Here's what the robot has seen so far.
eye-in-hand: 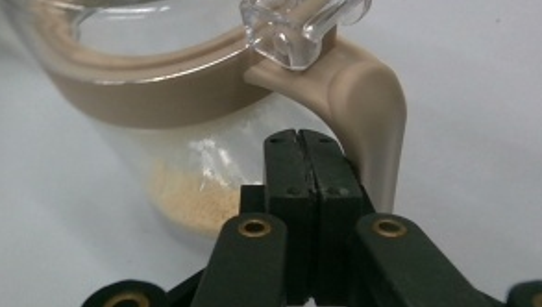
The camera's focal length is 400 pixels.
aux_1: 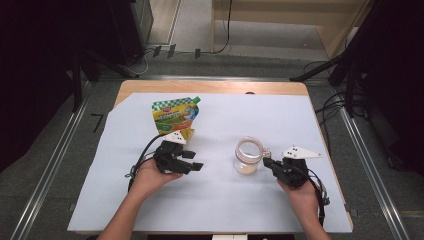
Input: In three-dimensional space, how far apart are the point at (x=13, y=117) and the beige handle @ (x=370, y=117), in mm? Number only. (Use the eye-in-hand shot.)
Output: 204
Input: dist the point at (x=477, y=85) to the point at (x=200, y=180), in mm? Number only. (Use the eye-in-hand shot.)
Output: 132
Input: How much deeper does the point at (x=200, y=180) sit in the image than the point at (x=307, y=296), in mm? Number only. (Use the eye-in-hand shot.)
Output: 93
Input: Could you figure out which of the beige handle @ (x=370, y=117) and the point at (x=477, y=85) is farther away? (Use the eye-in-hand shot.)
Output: point at (x=477, y=85)
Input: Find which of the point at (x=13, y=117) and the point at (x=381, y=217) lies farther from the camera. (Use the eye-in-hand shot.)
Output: point at (x=13, y=117)
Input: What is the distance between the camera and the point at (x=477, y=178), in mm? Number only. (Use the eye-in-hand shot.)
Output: 159
